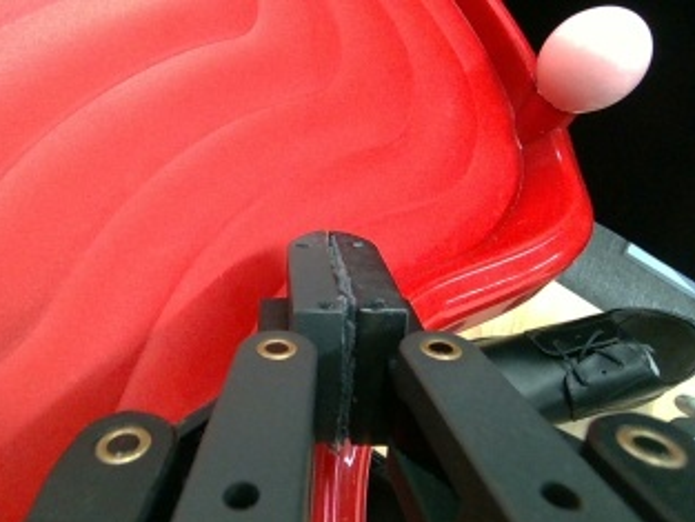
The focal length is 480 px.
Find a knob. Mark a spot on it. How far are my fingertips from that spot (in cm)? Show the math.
Where the fingertips would meet: pixel (322, 275), depth ≈ 11.2 cm
Knob: pixel (593, 58), depth ≈ 14.0 cm
Ahead = object depth - fingertip depth = 14.0 - 11.2 = 2.8 cm
Right of the fingertips ≈ 8.2 cm
Down from the fingertips ≈ -6.3 cm
Distance = sqrt(ahead^2 + right^2 + down^2) = sqrt(2.8^2 + 8.2^2 + (-6.3)^2) = 10.7 cm
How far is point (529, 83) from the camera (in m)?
0.164
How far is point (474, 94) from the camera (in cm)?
16.9
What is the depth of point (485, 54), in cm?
17.3
